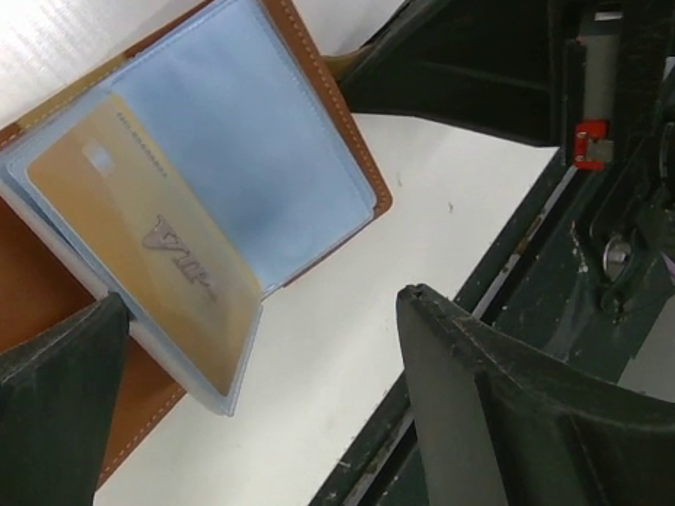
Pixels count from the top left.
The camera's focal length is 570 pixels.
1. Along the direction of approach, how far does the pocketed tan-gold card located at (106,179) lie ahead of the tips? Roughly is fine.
3 cm.
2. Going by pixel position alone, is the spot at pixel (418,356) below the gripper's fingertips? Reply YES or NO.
YES.
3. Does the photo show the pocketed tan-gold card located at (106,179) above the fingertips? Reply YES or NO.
YES.
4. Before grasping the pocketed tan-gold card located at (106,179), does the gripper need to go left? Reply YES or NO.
YES.
